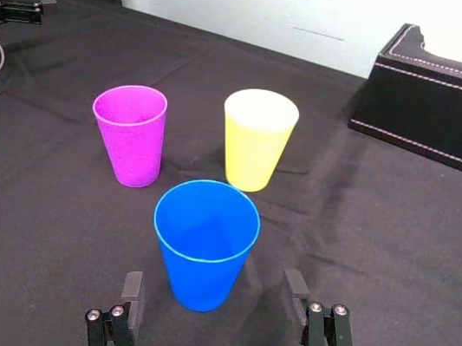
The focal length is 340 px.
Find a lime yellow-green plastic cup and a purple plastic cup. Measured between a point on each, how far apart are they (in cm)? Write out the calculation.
Lime yellow-green plastic cup: at (259, 139), depth ≈ 27.9 cm
Purple plastic cup: at (132, 135), depth ≈ 27.9 cm
Offset in the image plane ≈ 10.4 cm
Depth offset = 27.9 - 27.9 = 0.0 cm
Total distance = √(offset in the image plane² + depth offset²) = √(10.4² + 0.0²) = 10.4 cm
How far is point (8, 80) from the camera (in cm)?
48.1
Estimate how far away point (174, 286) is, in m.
0.234
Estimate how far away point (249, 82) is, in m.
0.498
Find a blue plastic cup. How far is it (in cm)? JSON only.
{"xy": [205, 246], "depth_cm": 26.8}
